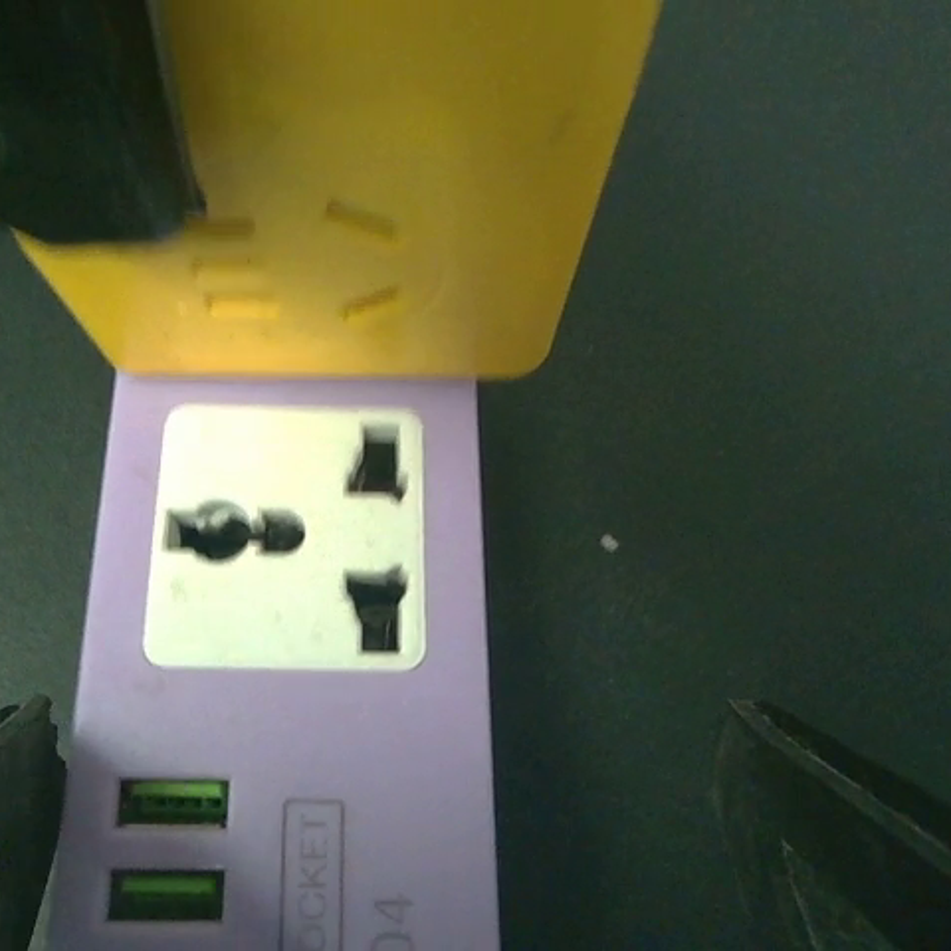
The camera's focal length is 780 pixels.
Q1. Select the object closer to the gripper's fingertips: the purple power strip or the small marking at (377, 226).
A1. purple power strip

Q2. Moving 28 mm along the pointing direction, do the gripper's fingertips undershoot the socket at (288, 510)? (Y/N)
A2. N

Q3. In the picture, does the socket sit to the left or to the right of the jaws of the gripper?
A3. left

Q4. Which way in the image, up or down, should the robot move the purple power strip to put it at the socket?
A4. up

